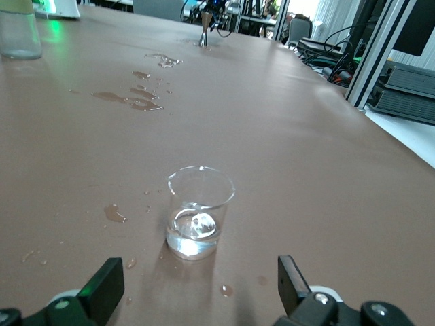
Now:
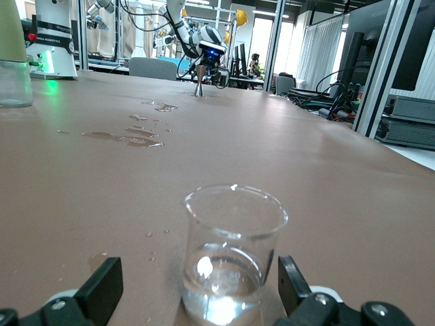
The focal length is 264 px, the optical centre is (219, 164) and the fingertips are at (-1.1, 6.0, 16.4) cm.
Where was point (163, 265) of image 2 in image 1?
[156, 215]
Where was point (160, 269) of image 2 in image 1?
[153, 218]
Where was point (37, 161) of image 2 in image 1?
[56, 123]
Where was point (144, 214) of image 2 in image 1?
[143, 176]
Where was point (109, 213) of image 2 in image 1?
[116, 174]
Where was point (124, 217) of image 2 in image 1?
[128, 178]
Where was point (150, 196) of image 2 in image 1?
[149, 160]
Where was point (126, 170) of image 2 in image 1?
[129, 134]
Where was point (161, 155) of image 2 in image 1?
[160, 120]
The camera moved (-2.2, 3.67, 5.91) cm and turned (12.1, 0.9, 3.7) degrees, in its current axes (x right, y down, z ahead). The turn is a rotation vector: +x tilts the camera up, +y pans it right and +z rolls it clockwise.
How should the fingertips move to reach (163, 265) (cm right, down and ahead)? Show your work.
Match in image 1: (156, 215)
Lens distortion: small
Corrected for the turn = (156, 215) rotated by (-12.1, -0.9, -3.7) degrees = (153, 281)
Disparity in y = 281 - 265 = 16 px
Pixels from centre = 281 - 164 = 117 px
Depth = (focal length * move down - pixels from centre * move ahead) / disparity = (264 * 3.67 - 117 * 5.91) / 16 = (968.88 - 691.47) / 16 = 277.41 / 16 = 17.3 cm
Right of the camera = (x - centre x) * depth / focal length = (163 - 219) * 17.3 / 264 = -3.7 cm
Down from the camera = (y - centre y) * depth / focal length = (265 - 164) * 17.3 / 264 = 6.6 cm
Offset = (right, down, depth) - fingertips = (-3.7, 6.6, 17.3) - (-1.1, 6.0, 16.4) = (-2.6, 0.6, 0.9) cm
Between the fingers? maybe
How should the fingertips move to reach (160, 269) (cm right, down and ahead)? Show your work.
Match in image 1: (153, 218)
Lens distortion: small
Corrected for the turn = (153, 218) rotated by (-12.1, -0.9, -3.7) degrees = (149, 285)
Disparity in y = 285 - 269 = 16 px
Pixels from centre = 285 - 164 = 121 px
Depth = (focal length * move down - pixels from centre * move ahead) / disparity = (264 * 3.67 - 121 * 5.91) / 16 = (968.88 - 715.11) / 16 = 253.77 / 16 = 15.9 cm
Right of the camera = (x - centre x) * depth / focal length = (160 - 219) * 15.9 / 264 = -3.6 cm
Down from the camera = (y - centre y) * depth / focal length = (269 - 164) * 15.9 / 264 = 6.3 cm
Offset = (right, down, depth) - fingertips = (-3.6, 6.3, 15.9) - (-1.1, 6.0, 16.4) = (-2.5, 0.3, -0.5) cm
Between the fingers? maybe
